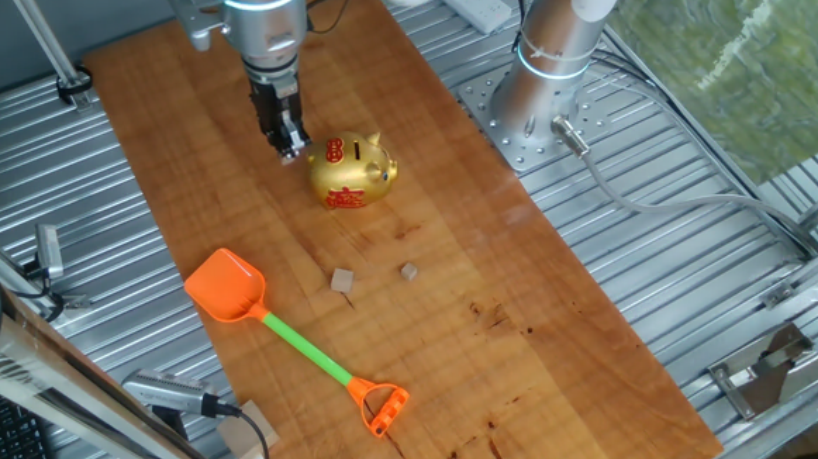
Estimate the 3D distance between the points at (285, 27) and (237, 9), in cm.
5.4
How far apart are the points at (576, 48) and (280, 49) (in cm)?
51.2
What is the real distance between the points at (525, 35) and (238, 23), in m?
0.538
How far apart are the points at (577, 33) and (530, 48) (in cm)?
9.2
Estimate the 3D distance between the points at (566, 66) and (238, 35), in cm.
57.0
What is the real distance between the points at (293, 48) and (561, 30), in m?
0.457
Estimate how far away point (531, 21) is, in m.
1.034
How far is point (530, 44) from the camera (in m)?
1.058
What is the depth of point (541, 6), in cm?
99.9
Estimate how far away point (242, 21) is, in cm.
70.3
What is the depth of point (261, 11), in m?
0.685
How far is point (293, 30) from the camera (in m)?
0.728
